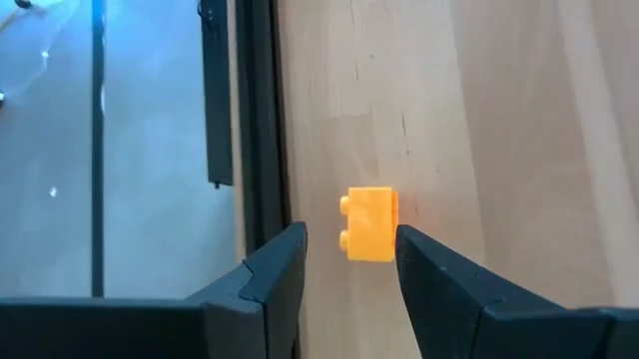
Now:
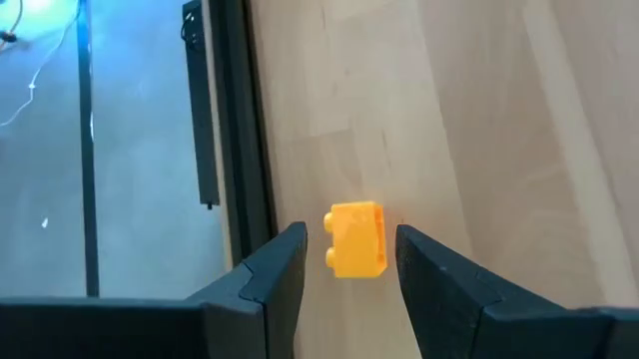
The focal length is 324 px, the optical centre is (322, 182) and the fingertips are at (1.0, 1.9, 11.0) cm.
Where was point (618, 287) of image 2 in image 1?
[630, 289]
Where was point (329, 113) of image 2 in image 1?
[350, 97]
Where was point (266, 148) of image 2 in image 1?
[283, 129]
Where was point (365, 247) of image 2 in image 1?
[379, 232]
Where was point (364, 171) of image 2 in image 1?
[382, 157]
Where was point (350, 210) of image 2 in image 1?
[367, 195]
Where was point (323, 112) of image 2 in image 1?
[344, 96]
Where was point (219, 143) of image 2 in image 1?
[237, 125]
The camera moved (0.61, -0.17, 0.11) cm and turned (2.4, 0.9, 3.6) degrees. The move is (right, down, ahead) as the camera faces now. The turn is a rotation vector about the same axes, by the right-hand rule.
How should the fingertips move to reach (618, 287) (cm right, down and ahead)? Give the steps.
In image 1: (630, 289)
Lens distortion: small
Corrected for the turn = (630, 289) rotated by (-2.4, -0.9, -3.6) degrees = (631, 283)
Disparity in x = 631 - 618 = 13 px
Pixels from centre = 631 - 322 = 309 px
Depth = (focal length · move right - pixels from centre · move ahead) / disparity = (324 · 0.61 - 309 · 0.11) / 13 = (197.64 - 33.99) / 13 = 163.65 / 13 = 12.6 cm
Right of the camera ≈ 11.7 cm
Down from the camera ≈ 4.1 cm
Offset = (right, down, depth) - fingertips = (11.7, 4.1, 12.6) - (1.0, 1.9, 11.0) = (10.7, 2.2, 1.6) cm
Is that point where the fingertips would close? no
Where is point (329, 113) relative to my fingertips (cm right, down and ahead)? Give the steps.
In image 1: (350, 97)
Lens distortion: small
Corrected for the turn = (350, 97) rotated by (-2.4, -0.9, -3.6) degrees = (340, 110)
Disparity in x = 340 - 329 = 11 px
Pixels from centre = 340 - 322 = 18 px
Depth = (focal length · move right - pixels from centre · move ahead) / disparity = (324 · 0.61 - 18 · 0.11) / 11 = (197.64 - 1.98) / 11 = 195.66 / 11 = 17.8 cm
Right of the camera = (x - centre x) · depth / focal length = (329 - 322) · 17.8 / 324 = 0.4 cm
Down from the camera = (y - centre y) · depth / focal length = (113 - 182) · 17.8 / 324 = -3.8 cm
Offset = (right, down, depth) - fingertips = (0.4, -3.8, 17.8) - (1.0, 1.9, 11.0) = (-0.6, -5.7, 6.8) cm
Is that point where the fingertips would close? no
